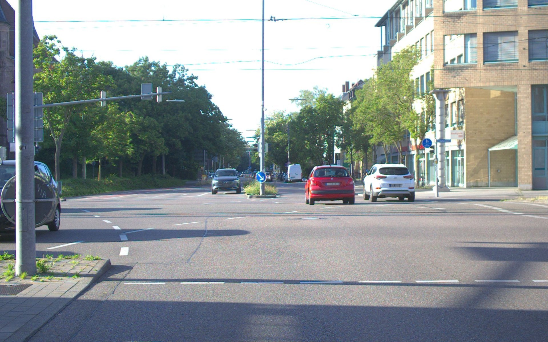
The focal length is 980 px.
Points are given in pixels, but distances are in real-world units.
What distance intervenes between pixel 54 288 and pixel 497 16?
56229mm

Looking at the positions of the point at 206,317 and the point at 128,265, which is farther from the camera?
the point at 128,265

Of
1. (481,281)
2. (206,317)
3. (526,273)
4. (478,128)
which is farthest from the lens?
(478,128)

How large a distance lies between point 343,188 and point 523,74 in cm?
3215

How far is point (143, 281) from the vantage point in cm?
1201

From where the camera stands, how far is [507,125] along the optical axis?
74.5m

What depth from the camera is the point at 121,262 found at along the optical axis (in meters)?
14.3

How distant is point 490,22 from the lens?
63.9m

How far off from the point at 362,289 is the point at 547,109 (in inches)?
2226

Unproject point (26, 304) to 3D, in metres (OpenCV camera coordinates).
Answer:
(-2.55, 1.41, 10.12)

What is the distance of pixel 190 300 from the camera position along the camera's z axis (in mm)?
10430

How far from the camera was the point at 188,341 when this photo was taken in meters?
8.14

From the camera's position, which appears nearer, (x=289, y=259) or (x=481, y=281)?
(x=481, y=281)

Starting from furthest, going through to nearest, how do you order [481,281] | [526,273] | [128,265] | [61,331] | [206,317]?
[128,265]
[526,273]
[481,281]
[206,317]
[61,331]

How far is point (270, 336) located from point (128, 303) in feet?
8.10

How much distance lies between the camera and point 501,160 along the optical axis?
74505 mm

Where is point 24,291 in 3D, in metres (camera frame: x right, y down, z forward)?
(-2.84, 1.42, 11.23)

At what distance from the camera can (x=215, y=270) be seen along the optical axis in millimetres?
13125

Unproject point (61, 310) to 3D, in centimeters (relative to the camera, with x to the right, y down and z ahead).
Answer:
(-208, 140, 965)

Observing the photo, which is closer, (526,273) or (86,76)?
(526,273)

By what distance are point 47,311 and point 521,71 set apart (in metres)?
57.1

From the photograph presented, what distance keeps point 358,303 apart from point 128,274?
379 cm

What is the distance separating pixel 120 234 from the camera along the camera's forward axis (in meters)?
19.8
